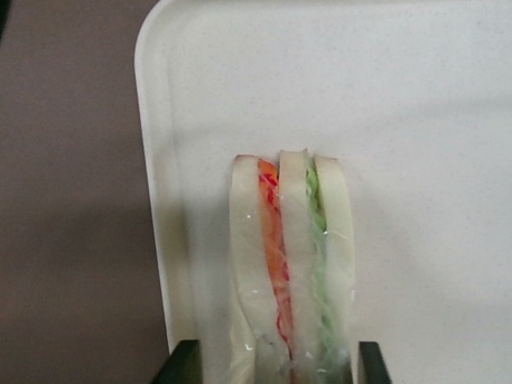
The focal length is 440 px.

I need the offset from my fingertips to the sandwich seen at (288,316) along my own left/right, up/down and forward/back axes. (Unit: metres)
right 0.003 meters, up 0.017 meters, forward 0.002 meters
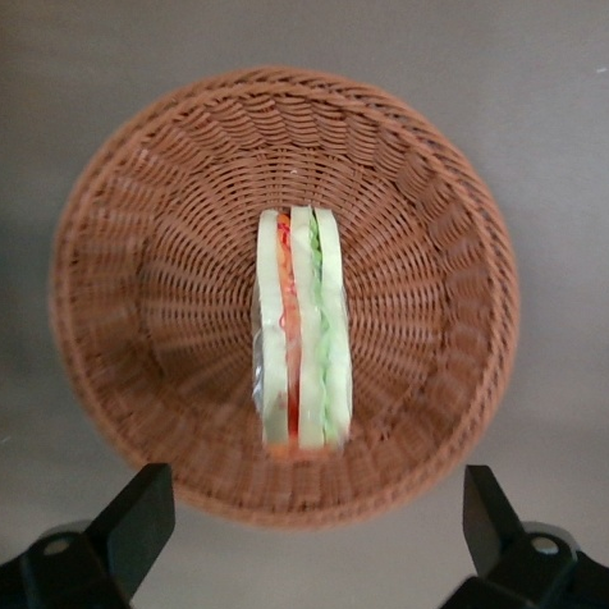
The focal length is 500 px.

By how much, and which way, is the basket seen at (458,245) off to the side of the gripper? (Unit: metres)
right 0.076 meters
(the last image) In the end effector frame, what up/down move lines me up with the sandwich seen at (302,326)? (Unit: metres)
up 0.027 meters
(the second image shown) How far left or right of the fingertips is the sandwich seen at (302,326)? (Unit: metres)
left 0.018 meters
